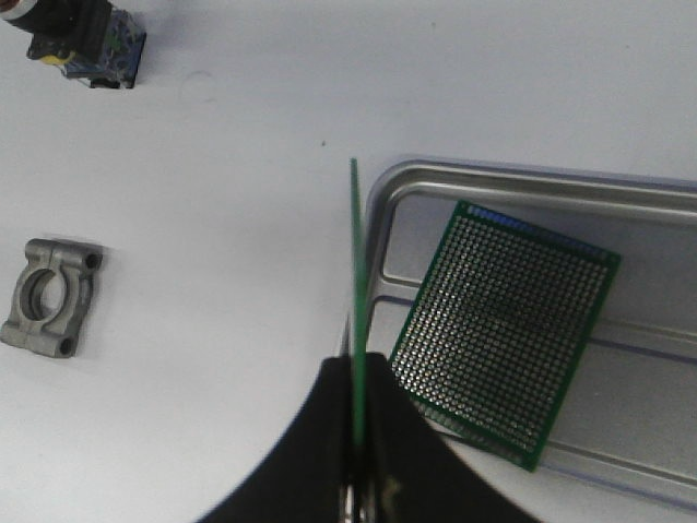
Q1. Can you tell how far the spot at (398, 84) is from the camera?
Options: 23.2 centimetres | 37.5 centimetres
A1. 23.2 centimetres

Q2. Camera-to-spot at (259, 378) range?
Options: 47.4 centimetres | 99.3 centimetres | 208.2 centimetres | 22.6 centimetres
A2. 22.6 centimetres

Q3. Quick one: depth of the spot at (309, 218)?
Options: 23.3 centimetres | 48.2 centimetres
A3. 23.3 centimetres

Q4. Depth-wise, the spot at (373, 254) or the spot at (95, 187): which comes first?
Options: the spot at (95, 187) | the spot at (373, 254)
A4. the spot at (373, 254)

